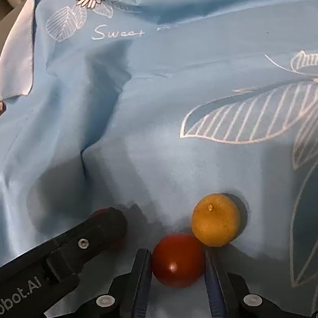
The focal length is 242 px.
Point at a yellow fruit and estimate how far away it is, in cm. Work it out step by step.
Location: (215, 219)
Edge pixels: (197, 239), (235, 202)
Size in the image = sqrt((235 - 197)**2 + (239 - 202)**2) = 53 px
Physical size ~ 2.7 cm
Depth = focal length * physical size / size in the image = 242 * 2.7 / 53 = 12.3 cm
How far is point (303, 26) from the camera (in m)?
0.19
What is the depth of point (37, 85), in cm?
39.5
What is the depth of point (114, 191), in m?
0.16
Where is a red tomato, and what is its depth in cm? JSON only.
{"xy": [178, 261], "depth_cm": 11.4}
